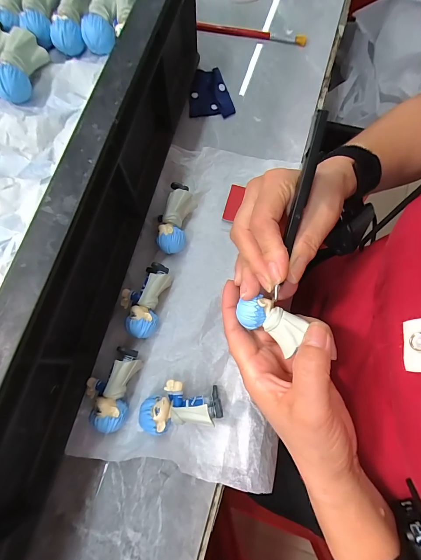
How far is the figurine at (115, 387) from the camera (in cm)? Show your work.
Edges: (122, 347), (98, 431)
True span ~ 6.7 cm
Span in the image = sqrt((122 - 98)**2 + (431 - 347)**2) = 87 px
Focal length ~ 290 px
Depth = focal length * true span / span in the image = 290 * 6.7 / 87 = 22.3 cm
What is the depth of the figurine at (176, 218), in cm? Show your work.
Edges: (184, 185), (165, 253)
True span ~ 6.5 cm
Span in the image = sqrt((184 - 165)**2 + (253 - 185)**2) = 71 px
Depth = focal length * true span / span in the image = 290 * 6.5 / 71 = 26.5 cm
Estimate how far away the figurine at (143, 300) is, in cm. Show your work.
Edges: (156, 262), (133, 336)
True span ~ 6.5 cm
Span in the image = sqrt((156 - 133)**2 + (336 - 262)**2) = 77 px
Depth = focal length * true span / span in the image = 290 * 6.5 / 77 = 24.5 cm
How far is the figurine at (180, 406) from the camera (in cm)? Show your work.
Edges: (138, 416), (220, 399)
True span ~ 6.4 cm
Span in the image = sqrt((220 - 138)**2 + (416 - 399)**2) = 84 px
Depth = focal length * true span / span in the image = 290 * 6.4 / 84 = 22.1 cm
